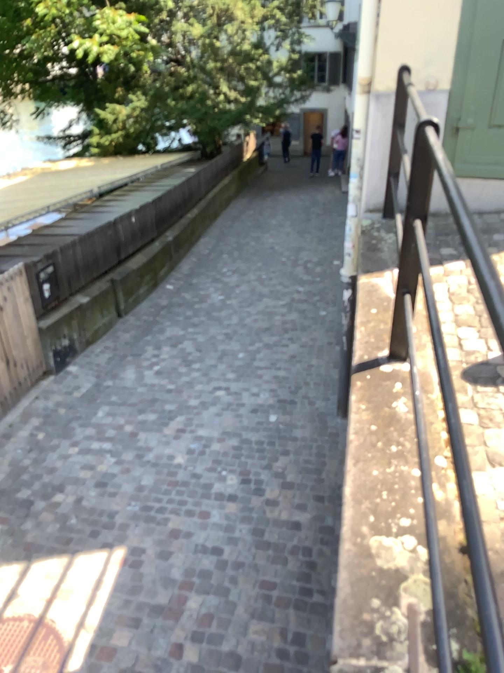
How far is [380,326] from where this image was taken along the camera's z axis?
2541 mm

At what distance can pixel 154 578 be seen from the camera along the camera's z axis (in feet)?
11.0

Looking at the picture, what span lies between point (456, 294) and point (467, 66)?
5.14 feet

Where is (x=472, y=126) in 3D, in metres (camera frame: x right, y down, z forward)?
(1.38, -1.31, 3.45)

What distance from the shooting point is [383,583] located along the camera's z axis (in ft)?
4.69

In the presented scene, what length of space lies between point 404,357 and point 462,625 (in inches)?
46.0

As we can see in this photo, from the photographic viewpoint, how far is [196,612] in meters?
3.12

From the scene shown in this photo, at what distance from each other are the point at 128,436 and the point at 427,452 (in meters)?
3.46

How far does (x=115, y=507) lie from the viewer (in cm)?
396

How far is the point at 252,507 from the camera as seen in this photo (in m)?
3.93

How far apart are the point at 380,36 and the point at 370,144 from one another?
2.14 ft

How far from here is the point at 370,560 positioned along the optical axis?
150 cm

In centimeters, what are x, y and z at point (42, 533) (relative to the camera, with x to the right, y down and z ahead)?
(-144, 135, 375)

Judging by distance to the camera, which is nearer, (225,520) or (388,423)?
(388,423)

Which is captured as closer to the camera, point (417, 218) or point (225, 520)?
point (417, 218)

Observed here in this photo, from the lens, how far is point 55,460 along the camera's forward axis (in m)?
4.53

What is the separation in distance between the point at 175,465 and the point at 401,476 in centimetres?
293

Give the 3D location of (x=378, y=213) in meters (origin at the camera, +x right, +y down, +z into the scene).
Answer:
(0.88, -0.86, 3.89)

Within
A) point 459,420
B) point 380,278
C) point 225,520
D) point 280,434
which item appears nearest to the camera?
point 459,420

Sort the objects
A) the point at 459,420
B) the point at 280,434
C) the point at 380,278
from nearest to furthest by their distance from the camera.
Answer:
the point at 459,420 < the point at 380,278 < the point at 280,434

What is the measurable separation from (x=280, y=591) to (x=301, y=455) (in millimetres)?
1360

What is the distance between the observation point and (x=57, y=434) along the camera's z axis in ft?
16.2
